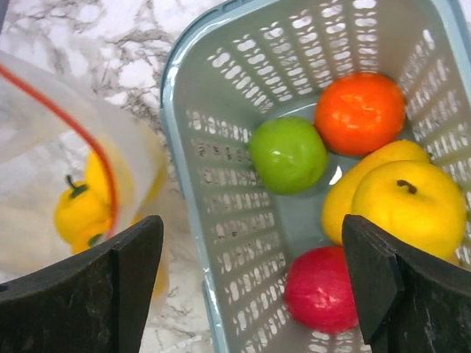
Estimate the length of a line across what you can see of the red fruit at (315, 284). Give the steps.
Real span ~ 7.2 cm
Opposite edges: (309, 251), (326, 332)
Span in the image = sqrt((326 - 309)**2 + (332 - 251)**2) = 83 px
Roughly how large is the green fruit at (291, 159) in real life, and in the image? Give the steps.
Real span ~ 7.2 cm
Opposite edges: (272, 121), (306, 189)
Span in the image = sqrt((306 - 272)**2 + (189 - 121)**2) = 76 px
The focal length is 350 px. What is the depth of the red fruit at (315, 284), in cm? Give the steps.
Distance from the camera = focal length * real span / span in the image = 350 * 7.2 / 83 = 30.4 cm
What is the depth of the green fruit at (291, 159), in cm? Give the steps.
Distance from the camera = focal length * real span / span in the image = 350 * 7.2 / 76 = 33.2 cm
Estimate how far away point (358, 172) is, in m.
0.314
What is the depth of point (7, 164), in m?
0.518
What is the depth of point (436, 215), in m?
0.227
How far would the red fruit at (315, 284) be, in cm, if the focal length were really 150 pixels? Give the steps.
Distance from the camera = focal length * real span / span in the image = 150 * 7.2 / 83 = 13.0 cm
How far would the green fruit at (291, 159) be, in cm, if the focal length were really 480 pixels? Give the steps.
Distance from the camera = focal length * real span / span in the image = 480 * 7.2 / 76 = 45.5 cm
